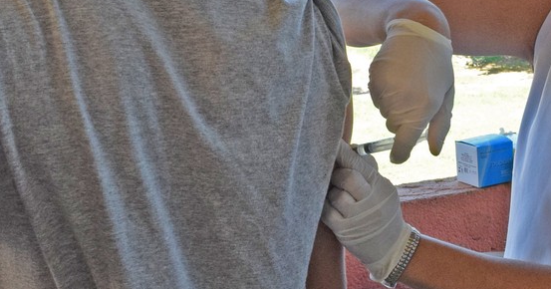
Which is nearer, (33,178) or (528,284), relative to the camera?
(33,178)

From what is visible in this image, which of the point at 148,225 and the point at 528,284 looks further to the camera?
the point at 528,284

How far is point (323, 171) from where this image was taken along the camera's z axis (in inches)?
43.9

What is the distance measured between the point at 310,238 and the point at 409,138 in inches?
11.7

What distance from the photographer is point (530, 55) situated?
190 centimetres

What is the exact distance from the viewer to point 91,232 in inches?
36.3

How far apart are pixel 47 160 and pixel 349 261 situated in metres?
1.83

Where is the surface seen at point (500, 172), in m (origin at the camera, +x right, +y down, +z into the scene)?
(0.73, 0.09, 2.86)

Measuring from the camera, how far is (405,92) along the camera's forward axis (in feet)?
4.23

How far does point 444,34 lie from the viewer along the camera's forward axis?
1455 millimetres

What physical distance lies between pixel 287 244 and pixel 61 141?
0.30 m

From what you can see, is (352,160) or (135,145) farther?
(352,160)

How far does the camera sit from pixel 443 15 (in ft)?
5.30

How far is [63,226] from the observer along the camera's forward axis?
0.93m

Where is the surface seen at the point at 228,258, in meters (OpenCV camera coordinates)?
(-0.05, 0.13, 1.01)

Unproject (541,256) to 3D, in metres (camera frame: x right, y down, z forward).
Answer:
(0.52, 0.22, 1.72)

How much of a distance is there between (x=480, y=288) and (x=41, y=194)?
29.4 inches

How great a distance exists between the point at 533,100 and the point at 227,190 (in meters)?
1.04

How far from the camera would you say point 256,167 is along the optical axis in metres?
1.01

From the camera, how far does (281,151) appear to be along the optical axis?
3.36 ft

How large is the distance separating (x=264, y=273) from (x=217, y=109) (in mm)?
201
